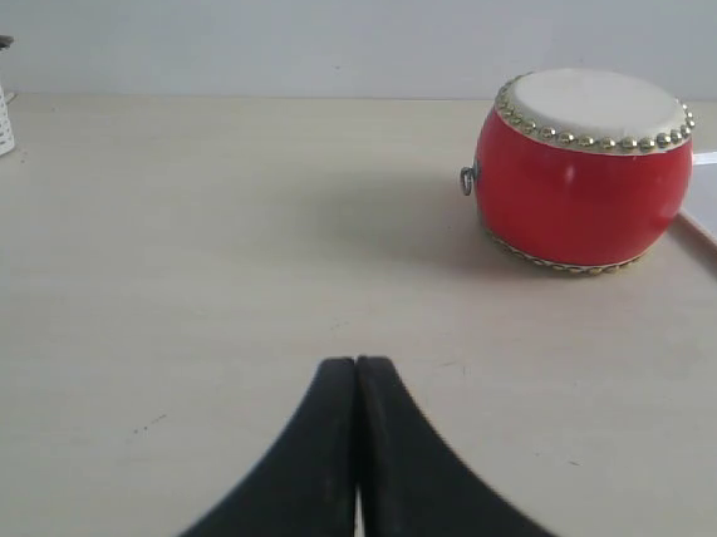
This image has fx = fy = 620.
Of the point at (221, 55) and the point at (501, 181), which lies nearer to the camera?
The point at (501, 181).

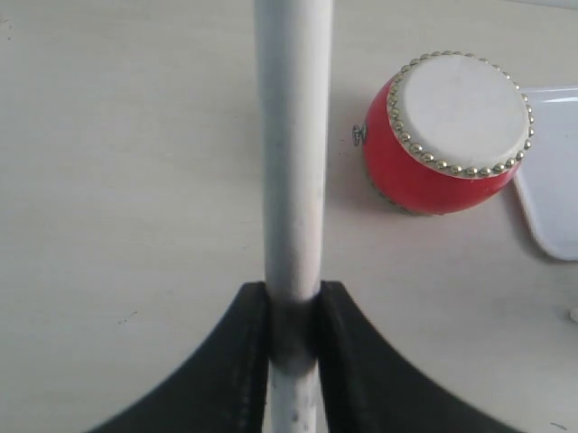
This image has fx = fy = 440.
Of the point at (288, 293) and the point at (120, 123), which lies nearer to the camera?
The point at (288, 293).

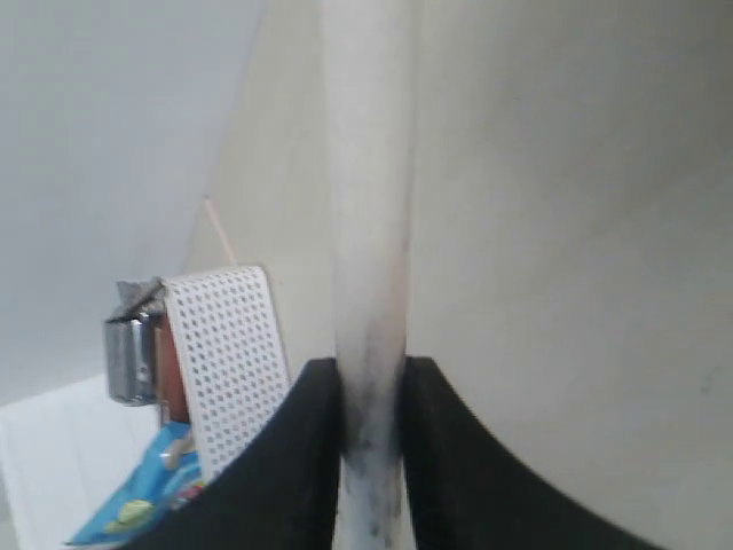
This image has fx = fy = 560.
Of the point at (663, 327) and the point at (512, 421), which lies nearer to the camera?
The point at (663, 327).

